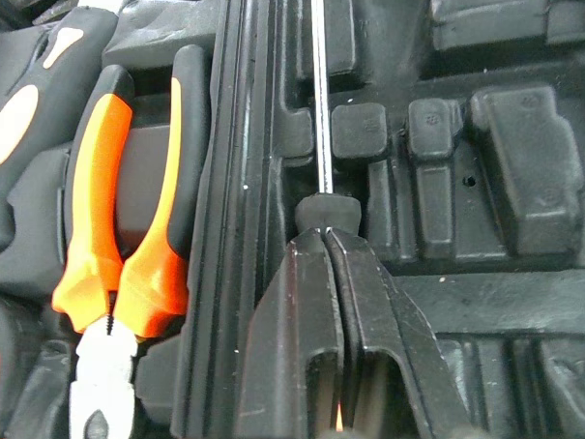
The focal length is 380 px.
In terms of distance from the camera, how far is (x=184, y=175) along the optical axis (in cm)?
11.9

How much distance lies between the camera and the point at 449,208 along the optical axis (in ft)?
0.347

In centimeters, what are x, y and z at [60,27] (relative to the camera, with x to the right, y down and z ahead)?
(-10.0, -8.3, 16.4)

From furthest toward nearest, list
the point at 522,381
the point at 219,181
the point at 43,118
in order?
1. the point at 43,118
2. the point at 219,181
3. the point at 522,381

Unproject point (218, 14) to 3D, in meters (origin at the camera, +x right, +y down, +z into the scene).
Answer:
(-0.028, -0.078, 0.145)

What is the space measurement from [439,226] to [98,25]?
157 mm

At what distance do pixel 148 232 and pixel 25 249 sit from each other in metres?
0.048

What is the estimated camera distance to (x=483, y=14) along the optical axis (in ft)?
0.403

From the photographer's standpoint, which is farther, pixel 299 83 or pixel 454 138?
pixel 299 83

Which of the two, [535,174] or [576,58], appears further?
[576,58]

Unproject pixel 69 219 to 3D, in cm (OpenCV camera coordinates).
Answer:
(-7.3, 0.0, 12.5)

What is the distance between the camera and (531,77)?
0.125 metres

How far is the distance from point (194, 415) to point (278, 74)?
0.107 metres

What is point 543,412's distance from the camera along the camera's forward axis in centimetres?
8.7

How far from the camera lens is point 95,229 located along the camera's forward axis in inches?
4.82

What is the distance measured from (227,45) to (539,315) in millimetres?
129

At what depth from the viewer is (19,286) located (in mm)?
126

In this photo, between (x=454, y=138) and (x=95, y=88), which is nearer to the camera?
(x=454, y=138)

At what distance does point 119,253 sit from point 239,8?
9.8cm

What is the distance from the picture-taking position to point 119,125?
142 millimetres

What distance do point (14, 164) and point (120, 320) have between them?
0.255 feet

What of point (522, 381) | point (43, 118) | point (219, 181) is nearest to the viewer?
point (522, 381)

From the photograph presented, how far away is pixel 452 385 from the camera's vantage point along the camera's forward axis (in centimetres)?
5.6
